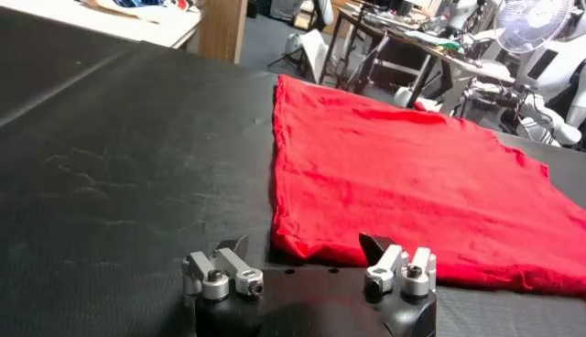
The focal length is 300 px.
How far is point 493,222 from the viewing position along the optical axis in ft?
1.158

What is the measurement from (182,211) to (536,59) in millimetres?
2249

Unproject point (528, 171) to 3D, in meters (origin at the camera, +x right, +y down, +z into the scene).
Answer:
(0.413, 0.003, 0.524)

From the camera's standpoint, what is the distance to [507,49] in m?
1.490

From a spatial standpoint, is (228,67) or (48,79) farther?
(228,67)

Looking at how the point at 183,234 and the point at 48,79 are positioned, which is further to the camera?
the point at 48,79

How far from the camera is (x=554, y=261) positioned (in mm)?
319

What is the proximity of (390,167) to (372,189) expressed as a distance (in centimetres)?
8.2

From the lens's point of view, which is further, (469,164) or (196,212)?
(469,164)

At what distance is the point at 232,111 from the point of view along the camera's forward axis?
42.3cm

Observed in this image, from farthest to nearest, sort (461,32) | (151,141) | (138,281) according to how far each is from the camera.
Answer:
(461,32) > (151,141) > (138,281)

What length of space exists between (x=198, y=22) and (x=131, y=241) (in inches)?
32.96

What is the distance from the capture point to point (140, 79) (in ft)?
1.396

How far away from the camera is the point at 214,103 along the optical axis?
427 mm

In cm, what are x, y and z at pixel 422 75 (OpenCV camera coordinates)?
(100.4, -73.2, 233.3)

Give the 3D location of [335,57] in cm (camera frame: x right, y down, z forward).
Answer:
(46.6, -124.6, 333.5)

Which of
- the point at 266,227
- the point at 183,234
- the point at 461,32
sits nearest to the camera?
the point at 183,234

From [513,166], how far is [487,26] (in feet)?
8.627

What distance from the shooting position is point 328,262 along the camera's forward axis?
263 millimetres

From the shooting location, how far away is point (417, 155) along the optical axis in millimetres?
461

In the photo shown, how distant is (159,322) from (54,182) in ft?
0.490

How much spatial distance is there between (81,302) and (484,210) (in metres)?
0.407

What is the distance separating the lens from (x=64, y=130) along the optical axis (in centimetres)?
29.1
